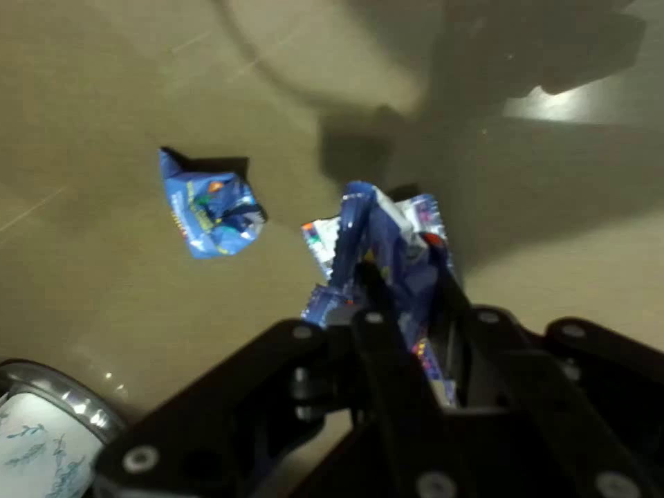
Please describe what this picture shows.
A black mechanical gripper is positioned over crumpled, shiny blue wrappers on a brownish surface, with part of a round, metallic-rimmed object bearing a leafy pattern at the lower left.

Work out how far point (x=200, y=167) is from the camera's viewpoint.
280 mm.

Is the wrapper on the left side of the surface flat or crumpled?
It is crumpled.

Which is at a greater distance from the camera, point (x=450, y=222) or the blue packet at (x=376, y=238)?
Point (x=450, y=222).

